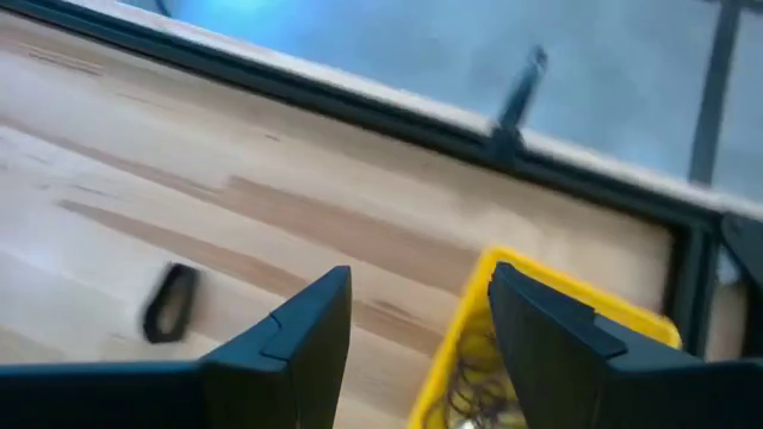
### From the yellow basket at column 652, row 325, is the gripper toward the left or right edge of the image?
Left.

### With the gripper not moving, is it right or left that the black frame rail at column 496, row 153 must go in the image to align with it?
Left.

### To place the black frame rail at column 496, row 153 at the yellow basket at column 652, row 325, would a person move it down or up in the picture?
Down.

### In the direction the gripper is pointing, would moving 4 inches leave the fingertips short of the black frame rail at column 496, row 153?
Yep.

